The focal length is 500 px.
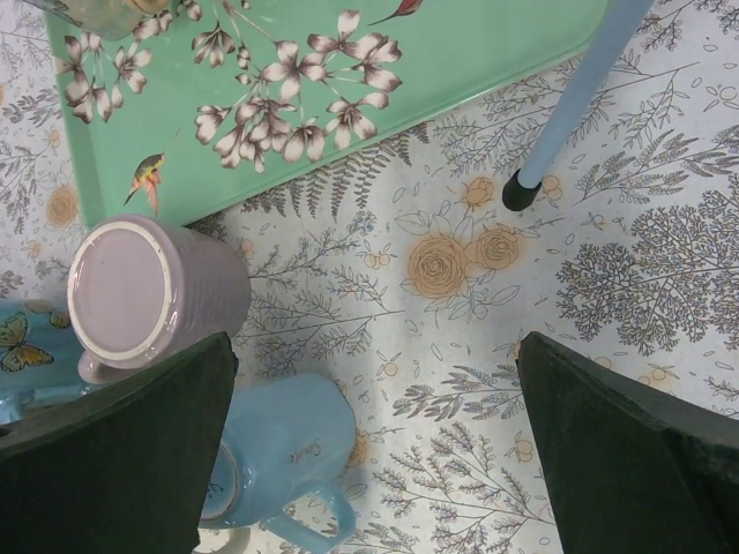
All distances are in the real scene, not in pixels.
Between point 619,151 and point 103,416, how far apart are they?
1.005 ft

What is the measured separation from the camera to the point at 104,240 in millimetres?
335

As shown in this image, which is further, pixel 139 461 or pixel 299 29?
pixel 299 29

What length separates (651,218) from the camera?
29.0 centimetres

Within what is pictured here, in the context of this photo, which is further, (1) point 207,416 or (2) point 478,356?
(2) point 478,356

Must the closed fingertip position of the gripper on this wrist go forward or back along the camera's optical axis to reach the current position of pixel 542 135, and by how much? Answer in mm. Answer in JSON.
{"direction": "forward", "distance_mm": 107}

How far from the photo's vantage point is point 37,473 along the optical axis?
2.56 inches

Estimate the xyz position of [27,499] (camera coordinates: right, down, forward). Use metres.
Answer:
(-0.044, 0.028, 0.063)

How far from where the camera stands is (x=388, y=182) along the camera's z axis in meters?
0.352

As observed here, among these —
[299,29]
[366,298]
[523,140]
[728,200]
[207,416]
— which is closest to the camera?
[207,416]

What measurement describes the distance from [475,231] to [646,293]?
10.8cm

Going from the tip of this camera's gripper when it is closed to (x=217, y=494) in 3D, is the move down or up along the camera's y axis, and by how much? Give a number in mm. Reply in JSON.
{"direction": "down", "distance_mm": 94}

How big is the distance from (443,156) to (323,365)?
17.0 cm

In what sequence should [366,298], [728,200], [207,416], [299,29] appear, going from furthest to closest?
1. [299,29]
2. [366,298]
3. [728,200]
4. [207,416]

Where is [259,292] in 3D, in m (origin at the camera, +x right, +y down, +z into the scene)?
(-0.085, 0.012, 0.387)

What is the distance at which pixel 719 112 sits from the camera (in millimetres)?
280

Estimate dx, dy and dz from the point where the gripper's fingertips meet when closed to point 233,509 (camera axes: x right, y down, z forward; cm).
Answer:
(-7.2, 10.0, 10.7)

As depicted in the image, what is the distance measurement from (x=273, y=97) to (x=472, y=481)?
31.2 centimetres

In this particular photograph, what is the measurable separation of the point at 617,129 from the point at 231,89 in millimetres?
286

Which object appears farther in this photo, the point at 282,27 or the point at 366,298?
the point at 282,27

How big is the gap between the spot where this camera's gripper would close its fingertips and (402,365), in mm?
198

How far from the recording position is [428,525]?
1.080 feet

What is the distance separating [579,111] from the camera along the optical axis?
0.231m

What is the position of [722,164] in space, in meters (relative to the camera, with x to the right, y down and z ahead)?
(0.200, -0.064, 0.278)

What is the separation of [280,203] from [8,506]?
13.20 inches

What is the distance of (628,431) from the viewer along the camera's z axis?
8.3cm

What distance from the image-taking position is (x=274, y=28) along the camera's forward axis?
389mm
